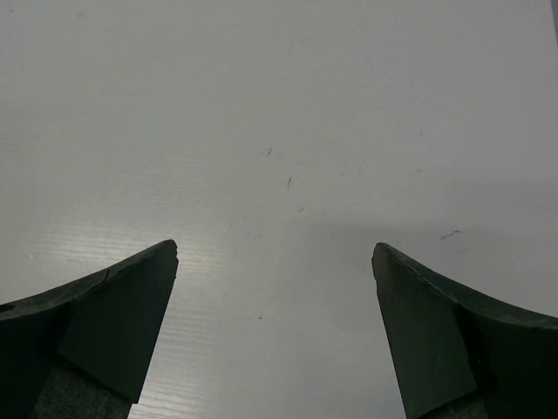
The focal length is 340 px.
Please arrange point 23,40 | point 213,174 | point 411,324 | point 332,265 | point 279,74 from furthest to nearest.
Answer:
point 23,40
point 279,74
point 213,174
point 332,265
point 411,324

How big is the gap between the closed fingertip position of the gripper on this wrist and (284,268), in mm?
148

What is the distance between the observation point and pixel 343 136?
32.8 cm

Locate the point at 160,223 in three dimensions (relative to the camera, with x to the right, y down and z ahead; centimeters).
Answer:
(-11.3, 1.4, 30.9)

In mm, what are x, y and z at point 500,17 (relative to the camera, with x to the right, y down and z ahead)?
(228, -203, 361)

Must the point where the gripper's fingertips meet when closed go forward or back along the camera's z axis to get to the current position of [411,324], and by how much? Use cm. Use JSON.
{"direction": "back", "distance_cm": 4.6}

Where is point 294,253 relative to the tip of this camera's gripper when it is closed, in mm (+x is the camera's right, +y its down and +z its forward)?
(12, 21, 148)

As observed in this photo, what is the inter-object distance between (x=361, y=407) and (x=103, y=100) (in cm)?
37.1

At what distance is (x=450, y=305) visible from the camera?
0.263ft

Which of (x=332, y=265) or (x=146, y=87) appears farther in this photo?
(x=146, y=87)

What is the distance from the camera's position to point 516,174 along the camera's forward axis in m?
0.31

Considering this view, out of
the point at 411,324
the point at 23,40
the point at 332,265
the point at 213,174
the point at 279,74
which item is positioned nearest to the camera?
the point at 411,324

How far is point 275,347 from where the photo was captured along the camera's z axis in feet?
0.90

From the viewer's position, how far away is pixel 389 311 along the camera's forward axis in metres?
0.12

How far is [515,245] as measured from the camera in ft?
0.96

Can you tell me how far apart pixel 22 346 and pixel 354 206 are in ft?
0.88

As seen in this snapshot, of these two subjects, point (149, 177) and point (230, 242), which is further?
point (149, 177)

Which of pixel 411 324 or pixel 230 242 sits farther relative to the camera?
pixel 230 242

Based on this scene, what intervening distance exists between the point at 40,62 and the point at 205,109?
19.6cm

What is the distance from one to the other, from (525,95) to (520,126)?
36 millimetres

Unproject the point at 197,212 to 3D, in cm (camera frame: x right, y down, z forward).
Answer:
(-8.0, 0.4, 31.1)

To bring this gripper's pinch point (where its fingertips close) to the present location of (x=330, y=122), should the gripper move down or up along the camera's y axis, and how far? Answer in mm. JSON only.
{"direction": "up", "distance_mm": 101}

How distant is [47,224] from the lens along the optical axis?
1.025 ft

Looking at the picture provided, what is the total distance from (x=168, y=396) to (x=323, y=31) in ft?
1.23

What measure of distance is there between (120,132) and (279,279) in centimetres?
21.4

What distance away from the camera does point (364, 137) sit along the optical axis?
0.33 m

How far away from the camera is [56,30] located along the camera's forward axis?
379 millimetres
